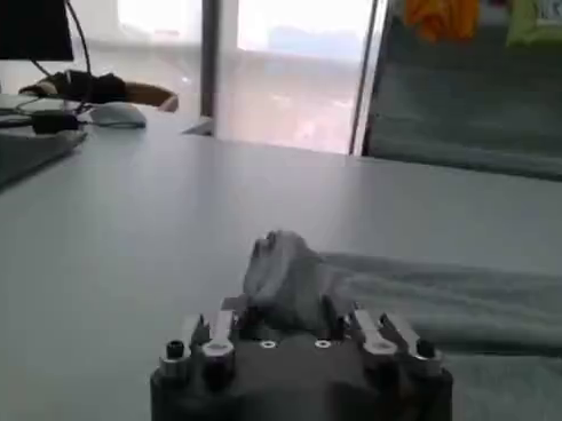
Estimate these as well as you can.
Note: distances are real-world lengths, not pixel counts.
Pixel (x=9, y=152) lies at a distance from pixel (x=49, y=221) of about 196 mm.
In the real scene, pixel (x=261, y=181) and pixel (x=331, y=84) are separated by 1324 mm, point to point.
As far as I can tell, pixel (x=261, y=181) is 464 mm from the camera.
The camera is separated from pixel (x=168, y=263) by 270 mm.
Pixel (x=541, y=57) lies at roughly 1324 mm from the camera.
